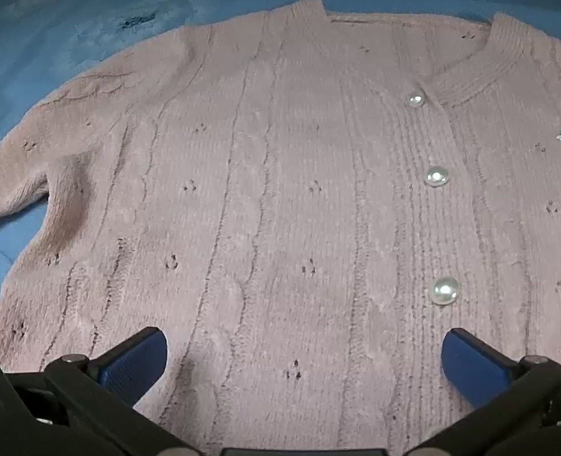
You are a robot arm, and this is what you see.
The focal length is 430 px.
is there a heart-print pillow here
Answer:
no
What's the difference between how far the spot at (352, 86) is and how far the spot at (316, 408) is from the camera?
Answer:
about 12.3 cm
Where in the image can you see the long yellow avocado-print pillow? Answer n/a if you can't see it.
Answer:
n/a
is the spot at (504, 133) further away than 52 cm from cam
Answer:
no
